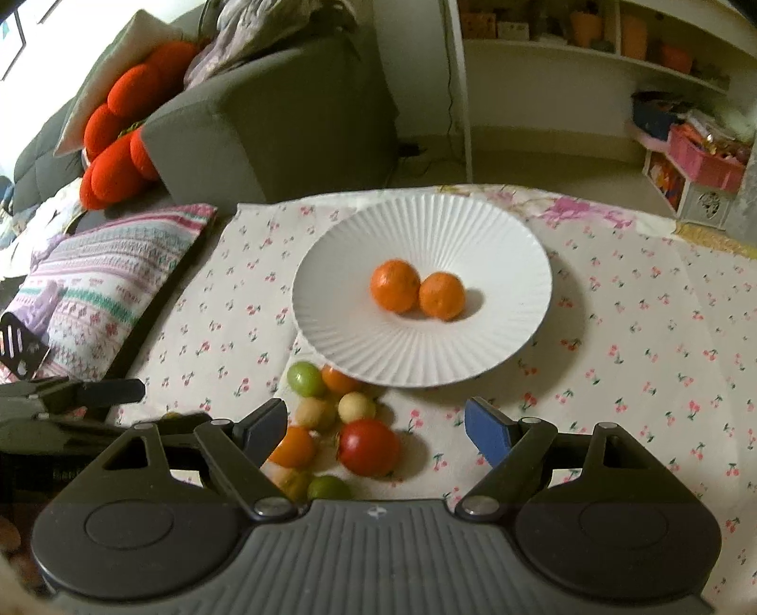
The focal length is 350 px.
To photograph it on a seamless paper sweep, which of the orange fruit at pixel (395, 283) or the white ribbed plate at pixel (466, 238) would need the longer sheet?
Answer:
the white ribbed plate
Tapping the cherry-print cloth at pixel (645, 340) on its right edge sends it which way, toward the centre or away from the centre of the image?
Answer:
toward the centre
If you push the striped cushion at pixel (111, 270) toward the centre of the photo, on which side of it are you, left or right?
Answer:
left
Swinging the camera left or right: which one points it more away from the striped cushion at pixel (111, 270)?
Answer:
right
